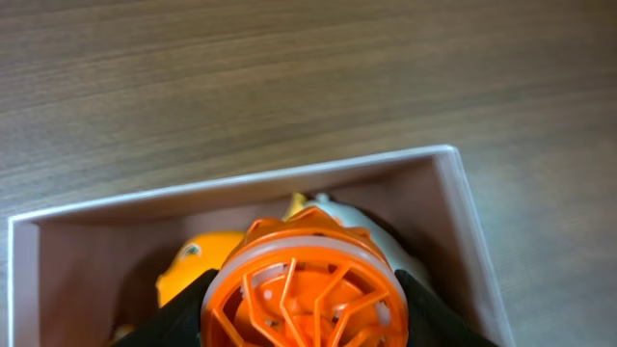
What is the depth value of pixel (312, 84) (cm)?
25.1
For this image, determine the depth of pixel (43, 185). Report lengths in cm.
20.5
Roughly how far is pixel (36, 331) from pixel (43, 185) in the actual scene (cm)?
11.3
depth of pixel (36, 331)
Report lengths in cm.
13.1
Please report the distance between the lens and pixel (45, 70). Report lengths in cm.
22.1
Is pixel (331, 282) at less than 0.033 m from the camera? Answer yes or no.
no
